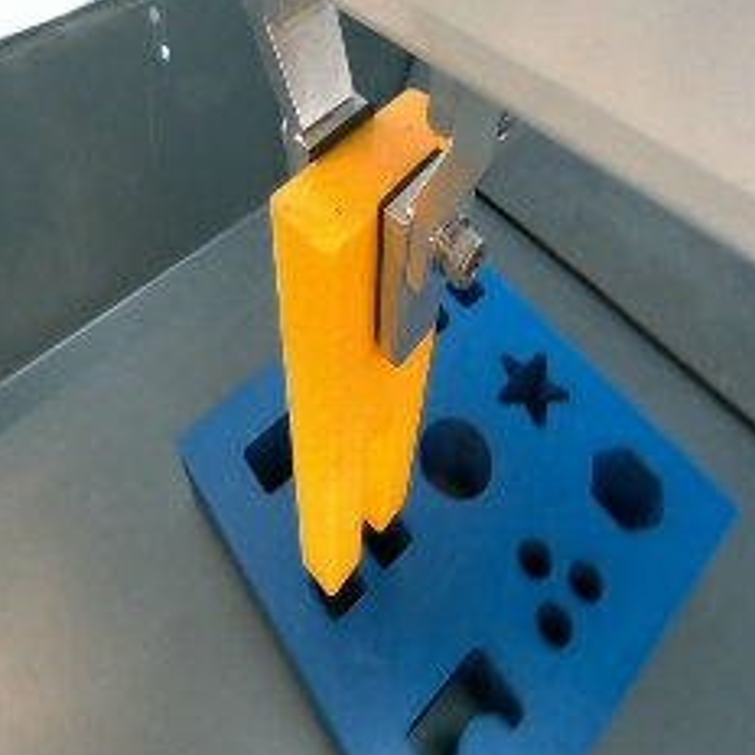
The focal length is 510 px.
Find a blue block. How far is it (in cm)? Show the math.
Position in the image: (548, 538)
Edges: (291, 658), (668, 445)
Size in pixels = sqrt((668 - 291)**2 + (658 - 445)**2) = 433 px
Physical size ~ 23.5 cm
Distance = focal length * physical size / size in pixels = 510 * 23.5 / 433 = 27.7 cm
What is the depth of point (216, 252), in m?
0.439
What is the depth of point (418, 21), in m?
0.079
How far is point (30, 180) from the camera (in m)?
0.338
